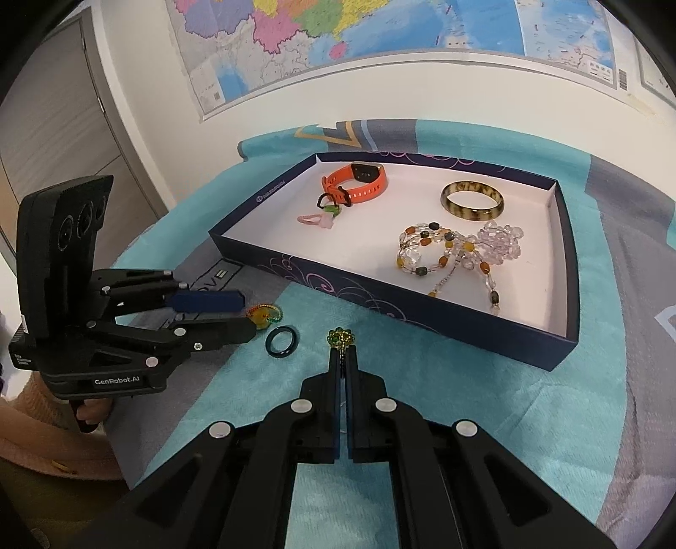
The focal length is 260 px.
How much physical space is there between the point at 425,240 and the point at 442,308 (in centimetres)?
8.3

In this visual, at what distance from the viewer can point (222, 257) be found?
25.2cm

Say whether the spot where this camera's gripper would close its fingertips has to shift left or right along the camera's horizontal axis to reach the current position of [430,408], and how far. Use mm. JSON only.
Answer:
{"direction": "right", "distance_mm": 44}

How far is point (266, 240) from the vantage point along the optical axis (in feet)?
0.81

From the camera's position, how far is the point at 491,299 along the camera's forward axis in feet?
0.46

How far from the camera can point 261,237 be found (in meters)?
0.25

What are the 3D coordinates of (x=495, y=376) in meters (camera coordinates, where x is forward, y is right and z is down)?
(0.114, 0.082, 0.045)

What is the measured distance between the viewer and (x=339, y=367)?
10.7 centimetres

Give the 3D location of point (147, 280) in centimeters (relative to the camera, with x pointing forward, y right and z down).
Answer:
(15.3, -14.3, -0.8)

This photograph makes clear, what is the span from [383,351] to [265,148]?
52.9 centimetres

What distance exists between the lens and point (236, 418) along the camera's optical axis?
5.23 inches

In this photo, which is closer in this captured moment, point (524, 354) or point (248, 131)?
point (524, 354)

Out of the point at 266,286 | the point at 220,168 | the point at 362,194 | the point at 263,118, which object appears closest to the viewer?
the point at 266,286

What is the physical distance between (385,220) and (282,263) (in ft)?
0.33

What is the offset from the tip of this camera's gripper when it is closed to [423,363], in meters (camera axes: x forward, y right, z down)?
(0.003, 0.044, 0.003)

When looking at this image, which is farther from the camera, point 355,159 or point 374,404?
point 355,159

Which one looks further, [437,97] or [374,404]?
[437,97]

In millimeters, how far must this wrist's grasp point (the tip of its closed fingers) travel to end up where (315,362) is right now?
25

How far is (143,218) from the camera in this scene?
3.474 ft

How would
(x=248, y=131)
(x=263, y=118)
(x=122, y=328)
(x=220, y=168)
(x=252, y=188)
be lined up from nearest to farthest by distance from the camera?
(x=122, y=328) < (x=252, y=188) < (x=263, y=118) < (x=248, y=131) < (x=220, y=168)

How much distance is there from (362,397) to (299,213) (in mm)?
221

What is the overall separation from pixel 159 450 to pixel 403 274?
0.21 metres

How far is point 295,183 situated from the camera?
29.8cm

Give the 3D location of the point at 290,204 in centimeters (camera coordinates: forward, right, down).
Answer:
(27.9, -5.7, -9.9)

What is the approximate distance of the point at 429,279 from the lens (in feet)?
0.55

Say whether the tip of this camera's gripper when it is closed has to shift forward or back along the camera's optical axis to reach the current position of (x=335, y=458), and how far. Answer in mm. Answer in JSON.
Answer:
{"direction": "back", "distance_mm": 63}
